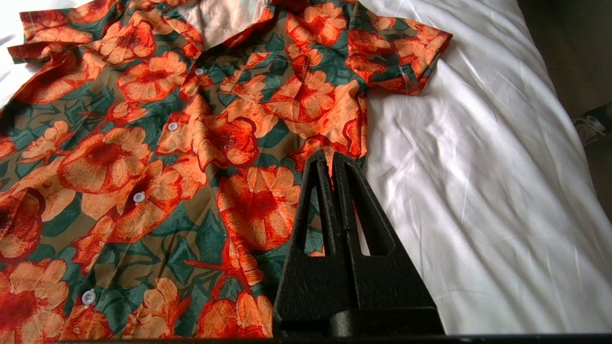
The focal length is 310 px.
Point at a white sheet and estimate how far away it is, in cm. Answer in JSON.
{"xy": [485, 194], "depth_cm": 33.5}
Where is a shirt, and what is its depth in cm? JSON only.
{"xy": [188, 94], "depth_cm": 42.5}
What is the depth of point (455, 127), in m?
0.39
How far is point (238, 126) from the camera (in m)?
0.40
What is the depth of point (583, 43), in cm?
117.5
